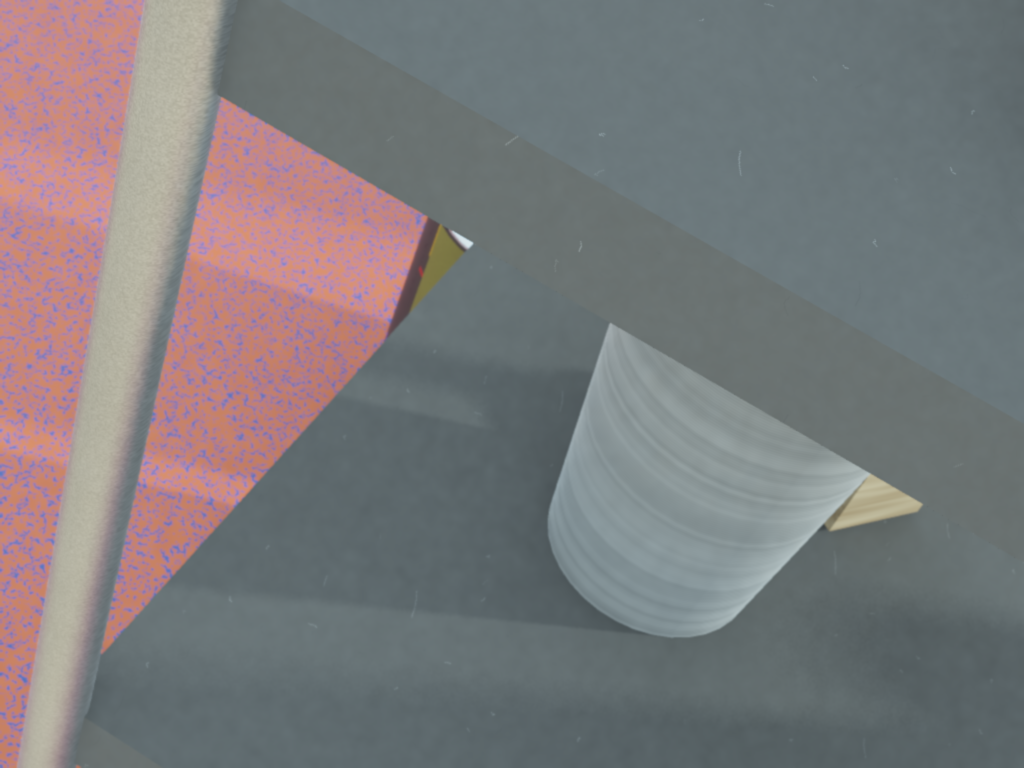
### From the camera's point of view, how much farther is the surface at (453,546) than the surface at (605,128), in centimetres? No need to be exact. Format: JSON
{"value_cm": 17}

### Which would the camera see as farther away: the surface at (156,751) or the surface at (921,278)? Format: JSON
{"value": "surface at (156,751)"}

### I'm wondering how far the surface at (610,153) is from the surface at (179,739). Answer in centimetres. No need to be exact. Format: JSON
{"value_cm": 17}

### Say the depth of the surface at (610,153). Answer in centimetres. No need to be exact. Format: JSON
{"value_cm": 19}

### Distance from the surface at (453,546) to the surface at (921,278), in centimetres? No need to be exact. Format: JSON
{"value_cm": 19}

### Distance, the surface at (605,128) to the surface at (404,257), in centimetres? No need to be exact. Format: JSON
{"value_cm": 52}

